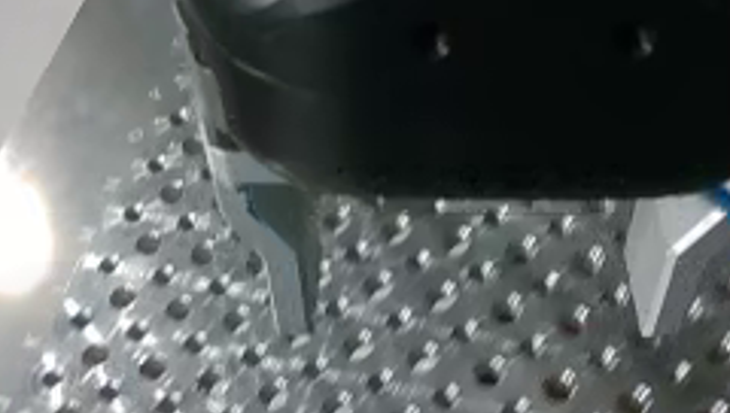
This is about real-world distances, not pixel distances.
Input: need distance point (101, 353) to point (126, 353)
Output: Around 8mm
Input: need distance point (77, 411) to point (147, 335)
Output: Around 30mm
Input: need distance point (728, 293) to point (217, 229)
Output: Around 160mm
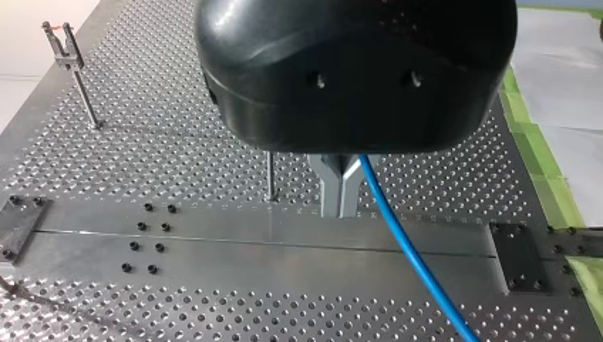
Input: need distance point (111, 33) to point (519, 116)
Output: Around 771mm
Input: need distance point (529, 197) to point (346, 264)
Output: Around 291mm
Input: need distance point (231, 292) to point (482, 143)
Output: Around 452mm
